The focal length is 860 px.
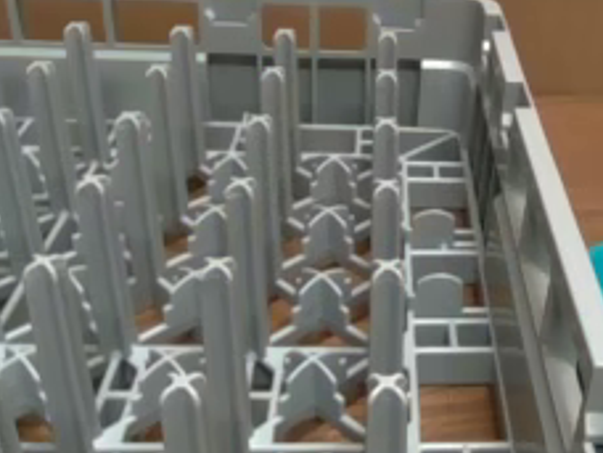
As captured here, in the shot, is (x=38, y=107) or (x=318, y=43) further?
(x=318, y=43)

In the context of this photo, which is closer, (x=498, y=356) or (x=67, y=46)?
(x=498, y=356)

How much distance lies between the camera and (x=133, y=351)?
355mm

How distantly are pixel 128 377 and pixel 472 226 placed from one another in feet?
0.578

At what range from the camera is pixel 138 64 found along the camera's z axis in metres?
0.482

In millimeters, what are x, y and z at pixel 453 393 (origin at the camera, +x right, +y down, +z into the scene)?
(63, 68, 349)

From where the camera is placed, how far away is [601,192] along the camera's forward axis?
48.7 centimetres

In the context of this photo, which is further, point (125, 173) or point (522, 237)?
point (125, 173)

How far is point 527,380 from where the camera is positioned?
27.8 cm

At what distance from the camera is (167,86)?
44.4 centimetres

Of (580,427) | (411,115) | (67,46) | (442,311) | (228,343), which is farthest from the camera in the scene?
(411,115)

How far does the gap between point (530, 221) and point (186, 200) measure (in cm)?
20.2

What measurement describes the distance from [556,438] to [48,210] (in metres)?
0.284

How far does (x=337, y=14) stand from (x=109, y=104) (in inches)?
5.37

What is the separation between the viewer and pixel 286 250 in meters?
0.424

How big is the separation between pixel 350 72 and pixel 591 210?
0.161 metres

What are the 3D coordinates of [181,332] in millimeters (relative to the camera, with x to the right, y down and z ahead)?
(-48, 44, 373)

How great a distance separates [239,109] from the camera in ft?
1.690

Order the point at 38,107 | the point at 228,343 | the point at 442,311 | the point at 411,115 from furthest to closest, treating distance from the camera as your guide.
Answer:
the point at 411,115 > the point at 38,107 > the point at 442,311 > the point at 228,343

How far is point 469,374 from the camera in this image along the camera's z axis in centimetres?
35.0

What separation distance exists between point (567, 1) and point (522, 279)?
33.1cm

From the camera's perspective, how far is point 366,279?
15.89 inches

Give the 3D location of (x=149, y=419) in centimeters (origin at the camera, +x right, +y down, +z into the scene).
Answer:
(-5.3, 7.0, 32.8)
